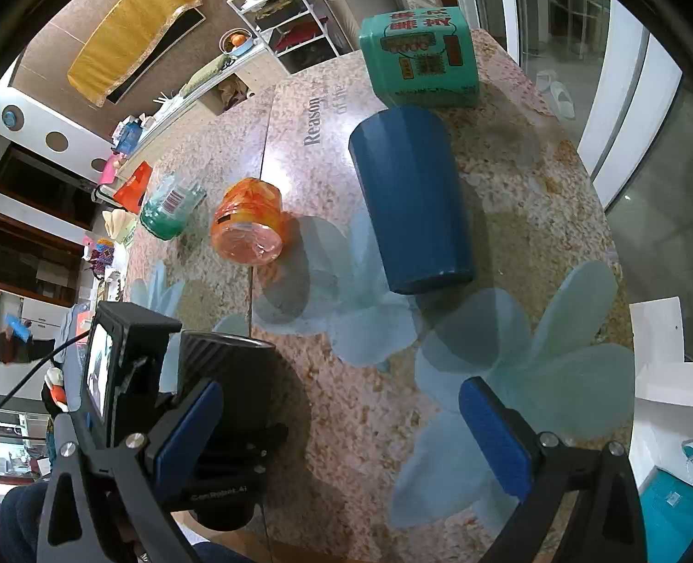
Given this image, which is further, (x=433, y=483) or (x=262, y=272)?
(x=262, y=272)

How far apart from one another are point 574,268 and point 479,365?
0.103 meters

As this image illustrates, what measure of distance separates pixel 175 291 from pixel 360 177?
0.271 meters

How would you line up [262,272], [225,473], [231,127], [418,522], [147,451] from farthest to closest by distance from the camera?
[231,127] > [262,272] > [418,522] > [225,473] > [147,451]

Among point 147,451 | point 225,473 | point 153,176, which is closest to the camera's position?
point 147,451

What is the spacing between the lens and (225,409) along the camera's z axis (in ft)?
0.539

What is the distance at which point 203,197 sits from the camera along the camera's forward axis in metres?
0.332

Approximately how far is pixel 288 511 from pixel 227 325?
0.189 meters

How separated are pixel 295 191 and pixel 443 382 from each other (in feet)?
0.709

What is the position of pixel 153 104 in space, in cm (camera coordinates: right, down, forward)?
(-146.8, -140.1, 148.2)

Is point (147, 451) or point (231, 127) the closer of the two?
point (147, 451)

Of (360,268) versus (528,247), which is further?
(360,268)

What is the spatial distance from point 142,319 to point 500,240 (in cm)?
22.9

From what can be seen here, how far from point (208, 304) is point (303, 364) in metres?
0.135

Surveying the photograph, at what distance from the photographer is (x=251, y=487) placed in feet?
0.430

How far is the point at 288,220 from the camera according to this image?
26.1 cm

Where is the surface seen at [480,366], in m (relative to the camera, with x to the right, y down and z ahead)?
(0.091, 0.056, 0.169)

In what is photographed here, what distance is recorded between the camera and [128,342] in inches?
3.75

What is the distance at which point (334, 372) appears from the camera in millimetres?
207

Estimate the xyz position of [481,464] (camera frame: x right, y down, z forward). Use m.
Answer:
(0.094, 0.124, 0.148)

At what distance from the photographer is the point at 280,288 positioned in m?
0.244

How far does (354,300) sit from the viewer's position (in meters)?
0.215

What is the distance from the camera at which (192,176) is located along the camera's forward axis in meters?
0.364
